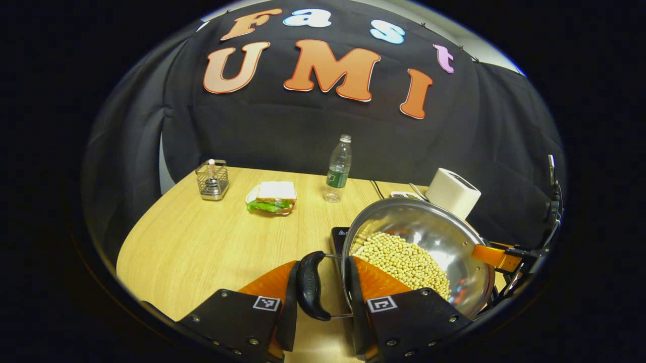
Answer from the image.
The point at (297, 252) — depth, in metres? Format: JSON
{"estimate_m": 0.322}

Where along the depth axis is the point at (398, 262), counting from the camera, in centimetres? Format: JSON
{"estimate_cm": 20.5}

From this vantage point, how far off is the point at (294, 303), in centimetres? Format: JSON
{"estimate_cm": 6.9}

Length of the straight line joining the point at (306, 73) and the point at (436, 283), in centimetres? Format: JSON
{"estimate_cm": 82.0}

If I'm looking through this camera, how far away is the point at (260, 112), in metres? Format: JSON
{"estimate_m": 0.598}

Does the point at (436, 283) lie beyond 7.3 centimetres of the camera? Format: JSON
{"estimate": true}

